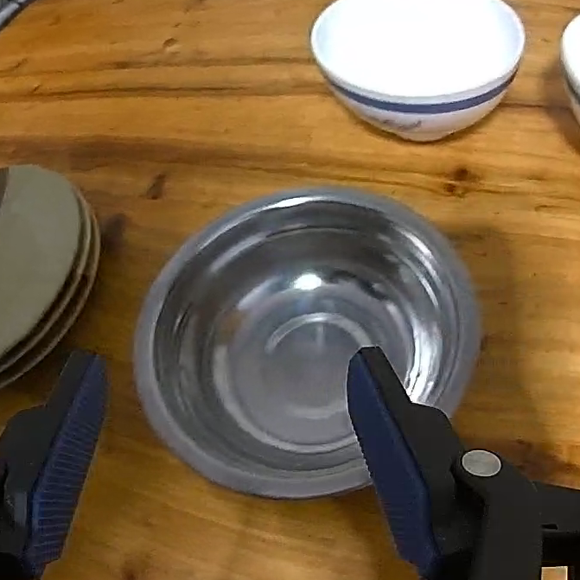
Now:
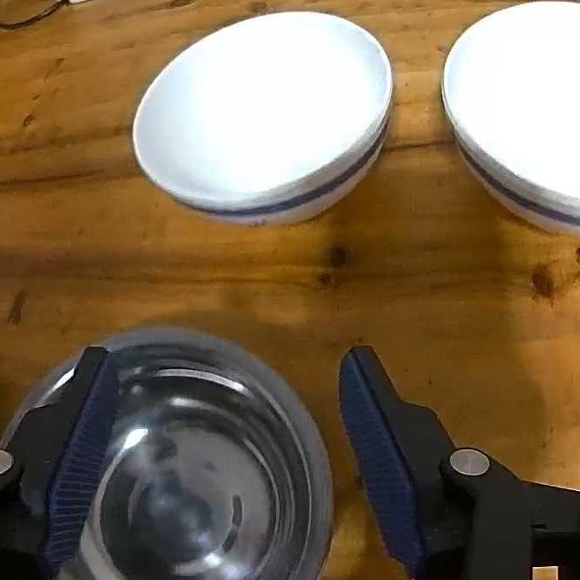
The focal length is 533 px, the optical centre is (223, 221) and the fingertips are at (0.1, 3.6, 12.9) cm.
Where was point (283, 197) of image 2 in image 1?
[436, 101]
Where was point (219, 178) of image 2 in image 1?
[378, 84]
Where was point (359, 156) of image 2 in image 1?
[493, 87]
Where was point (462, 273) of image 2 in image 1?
[560, 200]
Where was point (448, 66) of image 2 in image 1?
[565, 39]
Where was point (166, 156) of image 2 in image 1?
[339, 63]
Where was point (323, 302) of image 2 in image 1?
[448, 205]
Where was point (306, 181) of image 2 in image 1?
[453, 95]
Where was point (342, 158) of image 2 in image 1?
[480, 86]
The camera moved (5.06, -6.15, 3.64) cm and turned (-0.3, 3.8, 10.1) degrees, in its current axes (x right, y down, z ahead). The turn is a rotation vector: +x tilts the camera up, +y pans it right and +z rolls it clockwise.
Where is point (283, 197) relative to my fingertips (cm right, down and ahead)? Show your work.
In image 1: (436, 101)
Lens distortion: too large to triangulate
Depth: about 18.6 cm
Right of the camera = (x - centre x) * depth / focal length = (283 - 223) * 18.6 / 533 = 2.1 cm
Down from the camera = (y - centre y) * depth / focal length = (197 - 221) * 18.6 / 533 = -0.8 cm
Offset = (right, down, depth) - fingertips = (2.1, -0.8, 18.6) - (0.1, 3.6, 12.9) = (2.0, -4.4, 5.7) cm
Would closing now pinch that exact spot? no
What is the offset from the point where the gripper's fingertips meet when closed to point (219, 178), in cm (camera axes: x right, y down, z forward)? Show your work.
In image 1: (378, 84)
Lens distortion: too large to triangulate
Depth: about 22.6 cm
Right of the camera = (x - centre x) * depth / focal length = (219 - 223) * 22.6 / 533 = -0.2 cm
Down from the camera = (y - centre y) * depth / focal length = (178 - 221) * 22.6 / 533 = -1.8 cm
Offset = (right, down, depth) - fingertips = (-0.2, -1.8, 22.6) - (0.1, 3.6, 12.9) = (-0.3, -5.4, 9.7) cm
Would closing now pinch that exact spot? no
